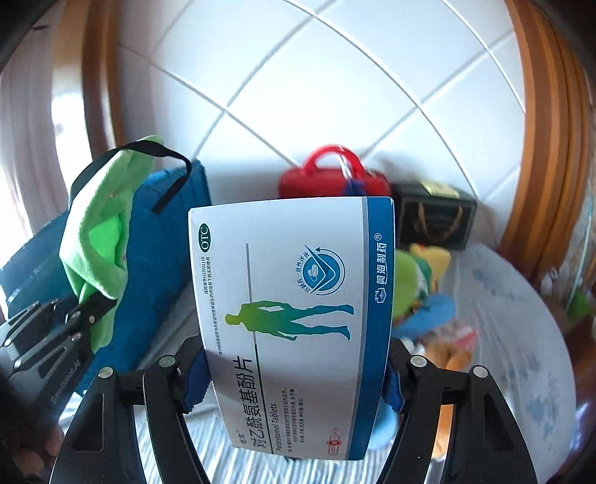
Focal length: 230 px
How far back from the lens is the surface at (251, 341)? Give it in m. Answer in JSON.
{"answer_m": 0.081}

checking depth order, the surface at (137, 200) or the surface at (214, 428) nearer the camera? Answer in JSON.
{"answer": "surface at (214, 428)"}

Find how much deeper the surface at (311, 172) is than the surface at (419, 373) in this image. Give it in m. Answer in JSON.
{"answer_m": 0.493}

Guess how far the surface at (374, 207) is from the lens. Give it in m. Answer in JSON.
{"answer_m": 0.069}

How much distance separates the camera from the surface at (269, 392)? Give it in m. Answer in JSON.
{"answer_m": 0.083}

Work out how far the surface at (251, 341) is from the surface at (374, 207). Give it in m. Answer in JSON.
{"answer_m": 0.065}

